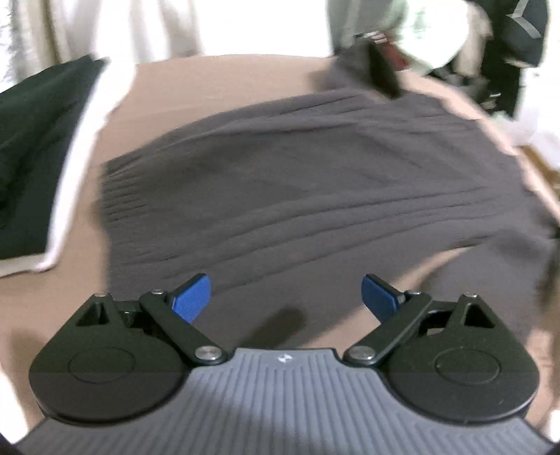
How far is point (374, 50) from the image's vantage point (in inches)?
15.42

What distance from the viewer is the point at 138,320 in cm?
8.5

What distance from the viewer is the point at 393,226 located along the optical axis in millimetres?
247

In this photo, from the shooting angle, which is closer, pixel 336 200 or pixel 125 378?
pixel 125 378

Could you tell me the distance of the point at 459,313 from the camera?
73 mm

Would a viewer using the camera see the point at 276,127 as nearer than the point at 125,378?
No

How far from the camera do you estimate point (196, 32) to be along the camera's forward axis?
0.573 meters

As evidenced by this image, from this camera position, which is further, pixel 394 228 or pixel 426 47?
pixel 426 47

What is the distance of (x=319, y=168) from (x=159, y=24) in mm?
700

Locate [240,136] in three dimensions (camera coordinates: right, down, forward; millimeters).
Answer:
(-49, -95, 284)

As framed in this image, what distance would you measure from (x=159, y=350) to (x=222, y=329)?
0.129 m

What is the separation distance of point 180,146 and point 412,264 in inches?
10.90

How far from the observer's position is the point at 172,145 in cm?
27.6

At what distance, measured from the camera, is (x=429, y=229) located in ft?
0.822

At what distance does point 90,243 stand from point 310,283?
0.754 feet

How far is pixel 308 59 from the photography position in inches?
22.26

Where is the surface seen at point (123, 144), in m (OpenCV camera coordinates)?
(-0.222, -0.105, 0.301)

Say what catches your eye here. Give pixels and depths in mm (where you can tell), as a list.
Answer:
- grey sweater (315,182): 268 mm
- brown bed (224,83)
